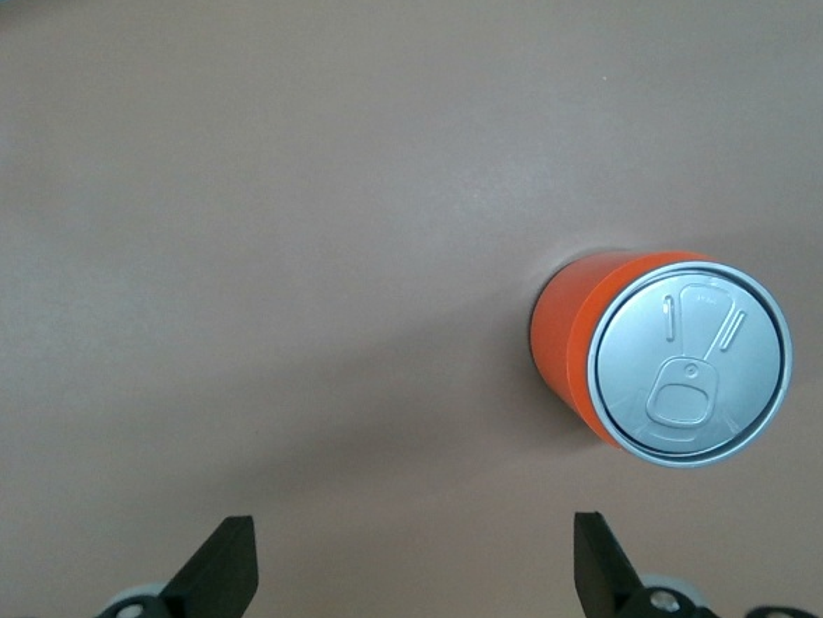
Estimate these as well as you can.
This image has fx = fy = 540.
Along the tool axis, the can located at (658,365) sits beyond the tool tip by 0.262 meters.
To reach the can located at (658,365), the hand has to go right.
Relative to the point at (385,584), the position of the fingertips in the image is higher.
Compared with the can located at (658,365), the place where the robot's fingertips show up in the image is lower.
